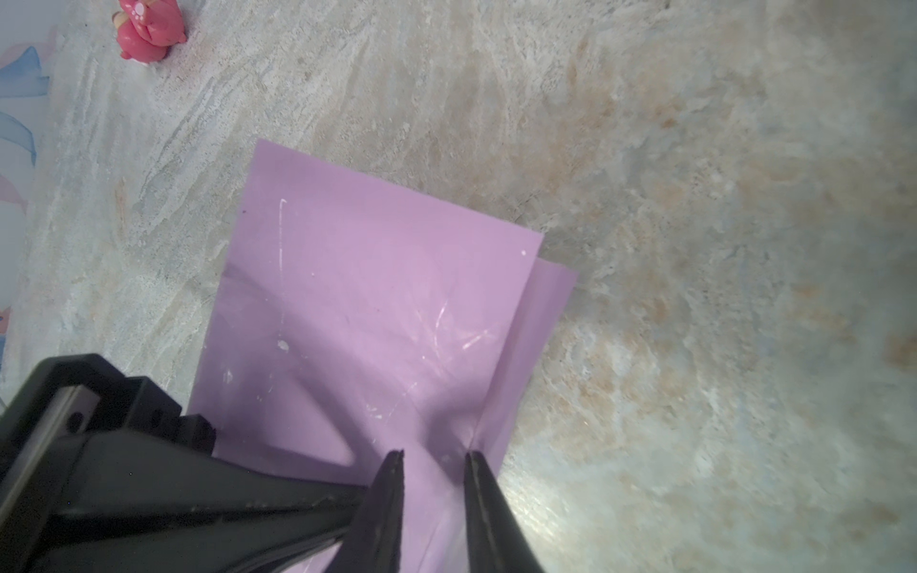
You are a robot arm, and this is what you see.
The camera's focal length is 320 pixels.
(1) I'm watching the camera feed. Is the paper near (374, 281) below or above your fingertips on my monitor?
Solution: above
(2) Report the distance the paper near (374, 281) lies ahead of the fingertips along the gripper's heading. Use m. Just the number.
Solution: 0.031
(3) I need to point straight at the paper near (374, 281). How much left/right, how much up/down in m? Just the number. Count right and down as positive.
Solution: (-0.018, -0.043)
